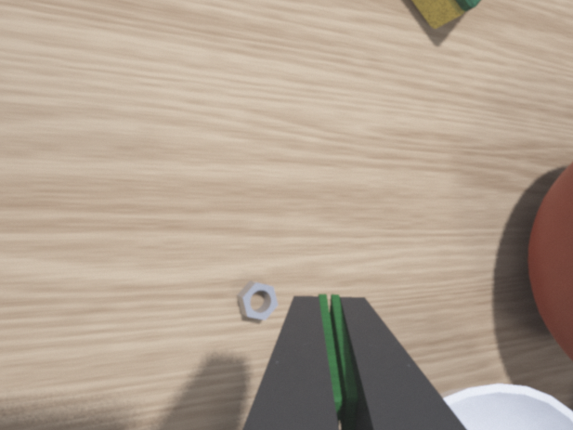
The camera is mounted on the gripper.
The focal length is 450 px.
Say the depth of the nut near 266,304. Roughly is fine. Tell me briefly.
The depth is 7 inches.

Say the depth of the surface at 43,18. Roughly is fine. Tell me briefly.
The depth is 6 inches.

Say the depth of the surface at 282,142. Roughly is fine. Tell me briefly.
The depth is 7 inches.

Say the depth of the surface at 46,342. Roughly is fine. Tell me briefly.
The depth is 6 inches.

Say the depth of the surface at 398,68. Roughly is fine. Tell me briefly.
The depth is 8 inches.

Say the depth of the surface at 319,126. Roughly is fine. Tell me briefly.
The depth is 7 inches.

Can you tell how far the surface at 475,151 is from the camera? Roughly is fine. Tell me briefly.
Looks like 9 inches.

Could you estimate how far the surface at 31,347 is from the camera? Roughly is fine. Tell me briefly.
6 inches.

